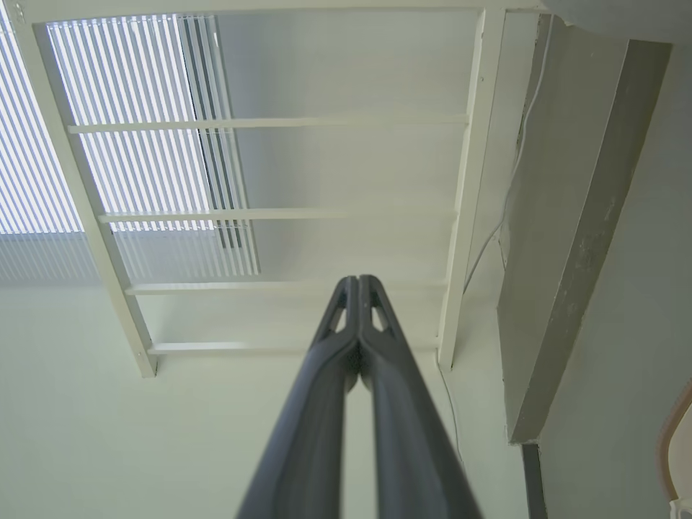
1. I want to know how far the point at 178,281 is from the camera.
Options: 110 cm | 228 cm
110 cm
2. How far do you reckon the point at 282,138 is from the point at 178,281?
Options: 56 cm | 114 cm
56 cm
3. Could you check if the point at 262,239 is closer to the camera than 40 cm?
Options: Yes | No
No
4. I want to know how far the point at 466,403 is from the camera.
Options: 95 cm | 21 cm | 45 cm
95 cm
